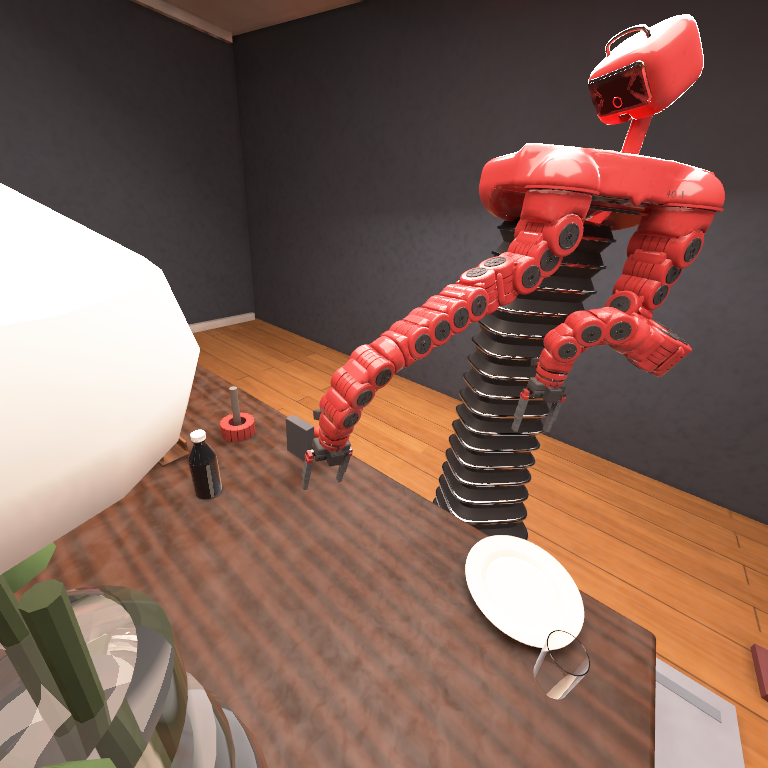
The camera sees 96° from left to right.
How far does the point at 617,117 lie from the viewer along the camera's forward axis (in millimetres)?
786

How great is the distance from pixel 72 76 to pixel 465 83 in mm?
2982

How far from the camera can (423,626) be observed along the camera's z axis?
70.7cm

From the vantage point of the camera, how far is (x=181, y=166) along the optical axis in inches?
134.01

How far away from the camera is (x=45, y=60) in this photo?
250.7 cm

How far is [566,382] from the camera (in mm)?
2563

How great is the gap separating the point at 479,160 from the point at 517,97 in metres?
0.385

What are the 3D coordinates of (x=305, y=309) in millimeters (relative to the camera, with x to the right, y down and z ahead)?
(-922, -875, 4029)

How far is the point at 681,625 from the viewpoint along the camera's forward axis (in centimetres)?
153.6

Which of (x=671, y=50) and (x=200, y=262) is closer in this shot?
(x=671, y=50)

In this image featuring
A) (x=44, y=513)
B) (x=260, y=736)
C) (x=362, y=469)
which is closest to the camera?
(x=44, y=513)

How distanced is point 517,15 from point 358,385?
273.5cm

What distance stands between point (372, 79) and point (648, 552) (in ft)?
12.253

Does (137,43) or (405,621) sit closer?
(405,621)

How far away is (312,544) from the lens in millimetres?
850

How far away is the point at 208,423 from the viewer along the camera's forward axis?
1242 millimetres

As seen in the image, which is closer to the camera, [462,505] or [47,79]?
[462,505]

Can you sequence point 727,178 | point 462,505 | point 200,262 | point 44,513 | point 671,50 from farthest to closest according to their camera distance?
point 200,262
point 727,178
point 462,505
point 671,50
point 44,513

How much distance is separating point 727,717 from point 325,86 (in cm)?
448.4

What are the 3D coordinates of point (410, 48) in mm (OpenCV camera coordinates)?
(190, -2403, 2457)

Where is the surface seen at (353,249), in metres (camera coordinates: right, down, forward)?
(-0.296, -1.307, 3.333)

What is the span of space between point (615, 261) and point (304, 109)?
2970 mm

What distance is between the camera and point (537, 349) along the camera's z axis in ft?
3.779
